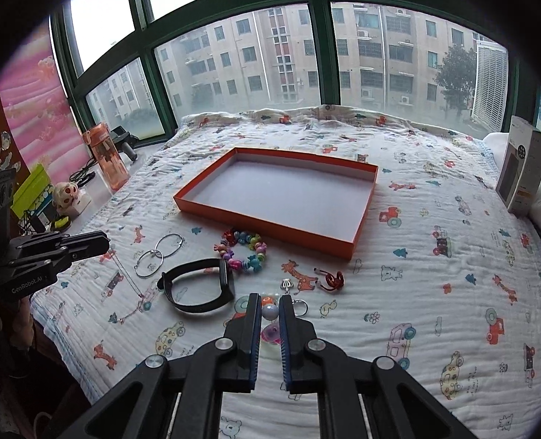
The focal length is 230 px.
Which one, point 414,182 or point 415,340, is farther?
point 414,182

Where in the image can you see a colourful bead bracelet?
(244, 255)

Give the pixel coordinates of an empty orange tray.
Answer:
(267, 221)

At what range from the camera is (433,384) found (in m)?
0.120

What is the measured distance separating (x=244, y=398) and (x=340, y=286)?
0.147 metres

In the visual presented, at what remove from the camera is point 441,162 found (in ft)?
1.246

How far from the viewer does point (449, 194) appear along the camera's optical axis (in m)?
0.309

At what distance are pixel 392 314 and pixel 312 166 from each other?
29.9 centimetres

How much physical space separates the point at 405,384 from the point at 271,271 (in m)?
0.215

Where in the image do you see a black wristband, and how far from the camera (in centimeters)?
[198, 285], 25.5 centimeters

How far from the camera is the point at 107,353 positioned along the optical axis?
0.602ft

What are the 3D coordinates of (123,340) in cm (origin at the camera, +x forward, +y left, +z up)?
(20.0, 17.9, -14.1)

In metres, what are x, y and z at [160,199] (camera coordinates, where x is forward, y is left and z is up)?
(0.430, 0.229, 0.045)

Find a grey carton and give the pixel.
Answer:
[524,169]

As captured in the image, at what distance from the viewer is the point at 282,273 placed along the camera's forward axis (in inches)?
9.91

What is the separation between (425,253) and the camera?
23.4 cm

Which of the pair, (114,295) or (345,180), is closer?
(114,295)

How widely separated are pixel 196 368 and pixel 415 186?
41.1 centimetres

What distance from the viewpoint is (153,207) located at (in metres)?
0.415

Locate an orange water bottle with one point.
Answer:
[108,158]

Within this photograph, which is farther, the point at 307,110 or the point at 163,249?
the point at 307,110

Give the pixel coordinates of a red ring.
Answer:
[332,279]

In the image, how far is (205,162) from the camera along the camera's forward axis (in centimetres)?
52.0
